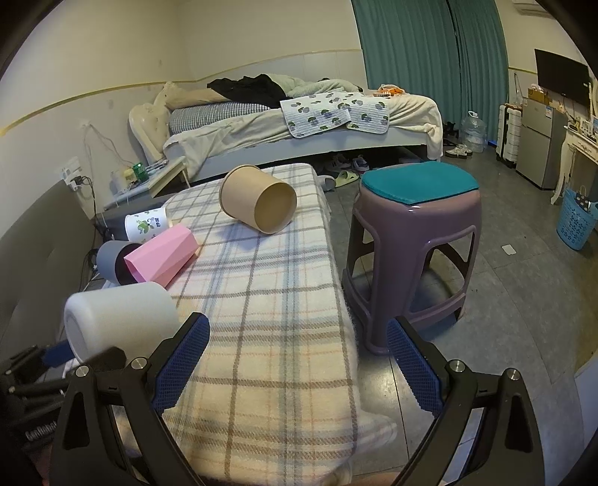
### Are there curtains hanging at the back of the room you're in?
Yes, there are.

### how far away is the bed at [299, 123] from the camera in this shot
about 126.7 centimetres

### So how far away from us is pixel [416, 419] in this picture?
about 44.3 centimetres

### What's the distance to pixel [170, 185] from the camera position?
about 124.2 centimetres

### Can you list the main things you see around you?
Beds, a stool, several bins or tubs, curtains, a small fridge, a TV and a basket.

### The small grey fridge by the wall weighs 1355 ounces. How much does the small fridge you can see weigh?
1355 ounces

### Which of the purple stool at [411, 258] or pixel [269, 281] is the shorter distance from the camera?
pixel [269, 281]

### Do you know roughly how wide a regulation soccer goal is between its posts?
About 7.32 metres (8 yards).

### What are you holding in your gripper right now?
Nothing, the gripper's jaws are open and empty.

